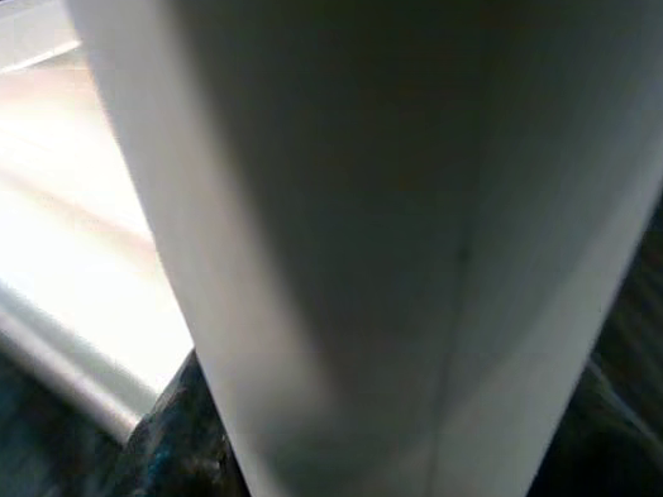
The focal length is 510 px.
3D distance between the spot at pixel (262, 455) and the spot at pixel (234, 477): 0.005 metres
3D distance between the spot at pixel (165, 425) and the spot at pixel (457, 243): 0.042 metres
3D distance between the spot at pixel (652, 89) and the spot at pixel (238, 111): 0.036 metres
the spot at pixel (234, 477) z distance from camera: 0.062 metres
which nearer the spot at pixel (190, 397) vs the spot at pixel (238, 111): The spot at pixel (238, 111)
distance from camera to the spot at pixel (262, 455): 0.061 metres
